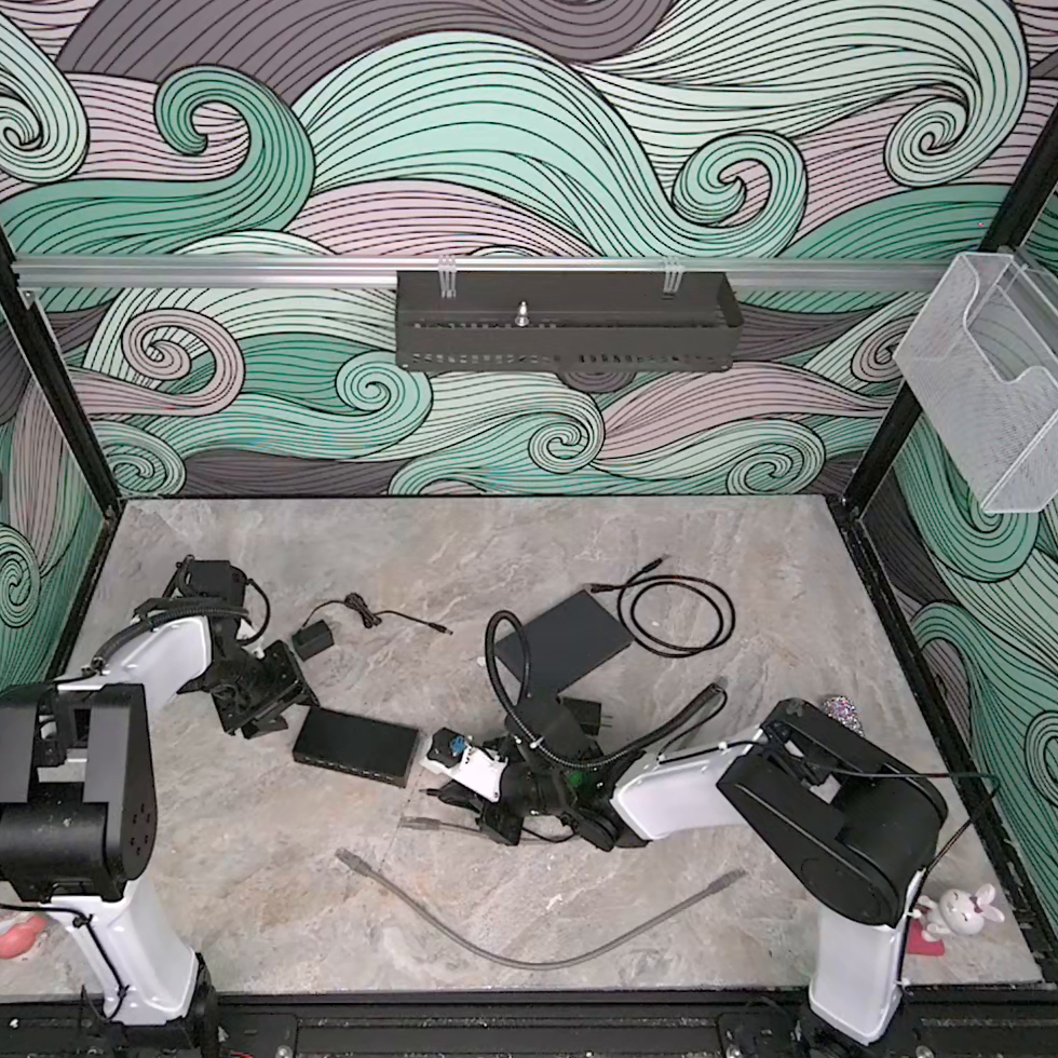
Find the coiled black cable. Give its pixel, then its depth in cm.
(629, 591), 113.2 cm
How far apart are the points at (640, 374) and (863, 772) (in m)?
0.732
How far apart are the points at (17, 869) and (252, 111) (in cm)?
77.9
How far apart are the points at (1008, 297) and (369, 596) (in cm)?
87.4
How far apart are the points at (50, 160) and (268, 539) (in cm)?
55.3
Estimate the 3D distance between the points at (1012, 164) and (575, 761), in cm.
84.9
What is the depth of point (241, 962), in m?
0.808
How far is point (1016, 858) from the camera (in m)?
0.929
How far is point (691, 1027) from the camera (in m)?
0.778
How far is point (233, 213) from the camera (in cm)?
94.6
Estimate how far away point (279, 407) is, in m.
1.179
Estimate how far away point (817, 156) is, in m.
0.895
